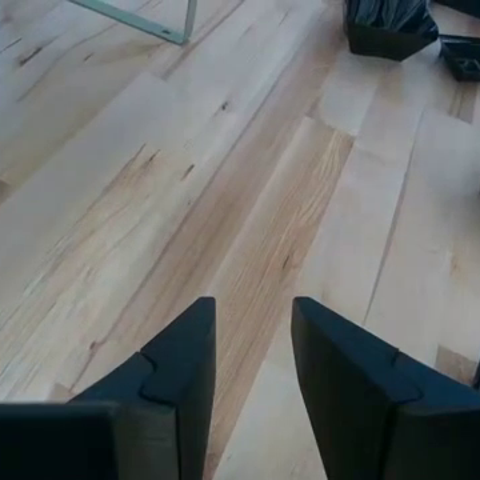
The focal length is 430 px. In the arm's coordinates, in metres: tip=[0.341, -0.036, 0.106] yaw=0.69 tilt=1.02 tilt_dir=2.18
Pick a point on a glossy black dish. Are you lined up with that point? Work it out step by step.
Glossy black dish: at (476, 62)
Where the gripper would land if lowered vertically: (208, 438)
Error right in the picture ≈ 0.256 m
Error up in the picture ≈ 0.350 m
Picture right, in the arm's axes = (cos(yaw), sin(yaw)) = (cos(0.69), sin(0.69)) = (0.771, 0.637)
Picture up, in the arm's axes = (-sin(yaw), cos(yaw)) = (-0.637, 0.771)
Move = error right × picture right + error up × picture up = 0.256 × (0.771, 0.637) + 0.350 × (-0.637, 0.771) = (-0.026, 0.433) m
New position = tip + move = (0.341, -0.036) + (-0.026, 0.433) = (0.315, 0.397) m
Length of the move = √((-0.026)² + 0.433²) = 0.434 m
Lined up (within 0.02 m)? 0.434 ≥ 0.02, so no
